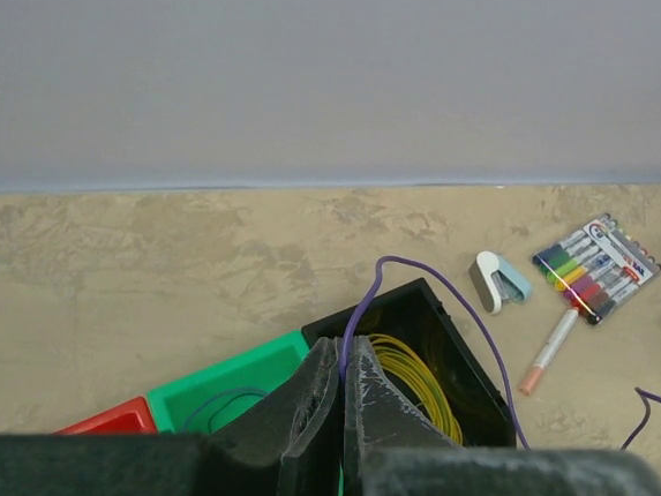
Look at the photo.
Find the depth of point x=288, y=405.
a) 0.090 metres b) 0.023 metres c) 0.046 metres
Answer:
a
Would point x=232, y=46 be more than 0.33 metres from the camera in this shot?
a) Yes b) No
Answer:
a
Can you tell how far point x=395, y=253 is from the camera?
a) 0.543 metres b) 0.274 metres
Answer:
a
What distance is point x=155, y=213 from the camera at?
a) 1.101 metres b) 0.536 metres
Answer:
b
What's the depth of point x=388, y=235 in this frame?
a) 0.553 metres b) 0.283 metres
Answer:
a
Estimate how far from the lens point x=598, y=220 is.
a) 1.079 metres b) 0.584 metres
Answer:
b
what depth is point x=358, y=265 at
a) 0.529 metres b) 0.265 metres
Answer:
a
